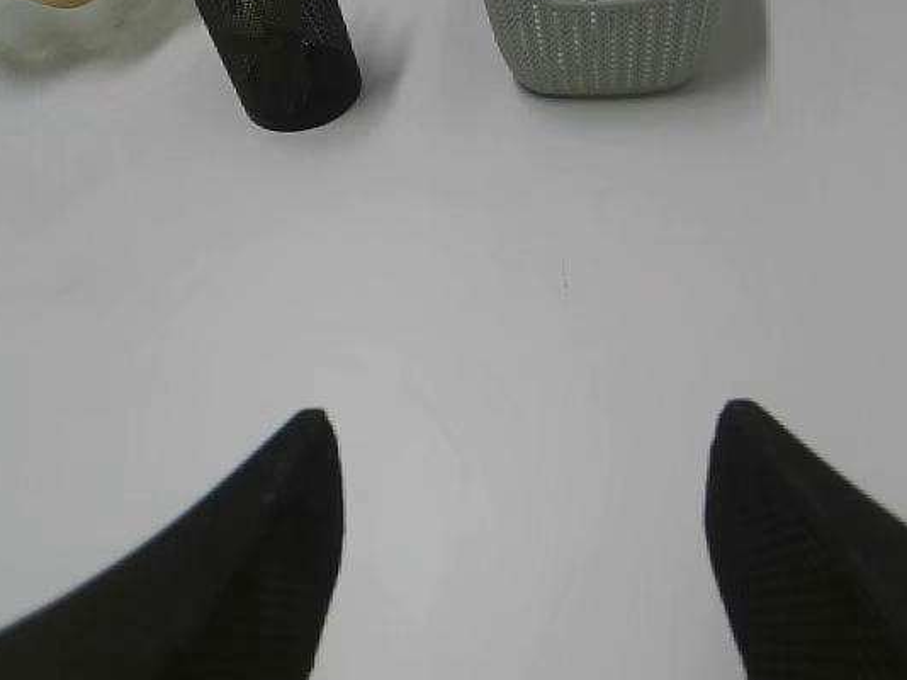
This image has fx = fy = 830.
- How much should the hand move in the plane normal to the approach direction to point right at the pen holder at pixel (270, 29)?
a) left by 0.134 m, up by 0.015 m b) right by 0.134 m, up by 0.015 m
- a) left by 0.134 m, up by 0.015 m
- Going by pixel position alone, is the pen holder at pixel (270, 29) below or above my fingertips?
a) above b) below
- a) above
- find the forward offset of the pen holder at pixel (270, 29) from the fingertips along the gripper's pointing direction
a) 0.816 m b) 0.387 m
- b) 0.387 m
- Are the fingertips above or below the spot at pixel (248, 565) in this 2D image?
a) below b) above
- b) above
